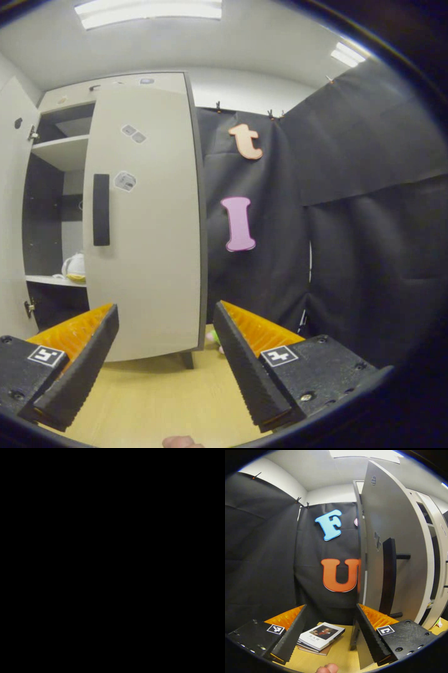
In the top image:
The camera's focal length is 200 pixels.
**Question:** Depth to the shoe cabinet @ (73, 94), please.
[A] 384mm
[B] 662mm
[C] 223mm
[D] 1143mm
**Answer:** A

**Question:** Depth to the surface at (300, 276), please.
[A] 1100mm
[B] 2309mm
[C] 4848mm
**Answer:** A

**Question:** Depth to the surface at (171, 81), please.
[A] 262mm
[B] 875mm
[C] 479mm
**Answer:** C

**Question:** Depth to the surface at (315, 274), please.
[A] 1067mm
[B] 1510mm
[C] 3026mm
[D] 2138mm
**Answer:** A

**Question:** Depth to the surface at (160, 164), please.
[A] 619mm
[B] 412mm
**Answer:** B

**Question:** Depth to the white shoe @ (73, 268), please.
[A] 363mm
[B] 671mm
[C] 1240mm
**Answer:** A

